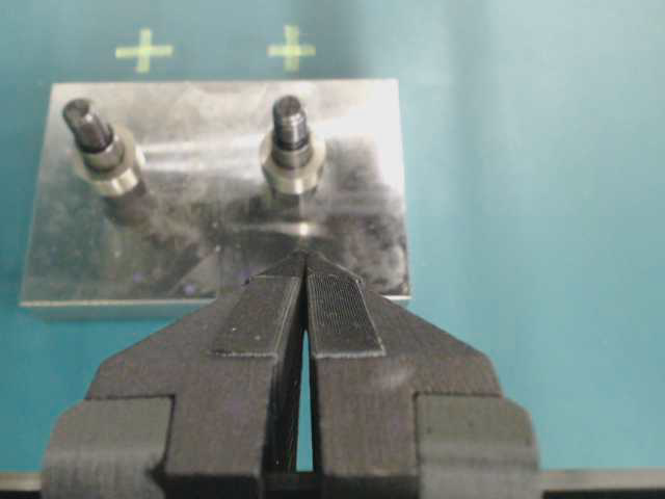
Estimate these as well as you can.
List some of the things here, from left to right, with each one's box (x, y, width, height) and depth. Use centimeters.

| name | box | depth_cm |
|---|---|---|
| silver metal block | [21, 80, 388, 238] | 26.1 |
| metal threaded bolt | [62, 99, 51, 55] | 22.2 |
| metal threaded bolt | [272, 96, 37, 55] | 22.1 |

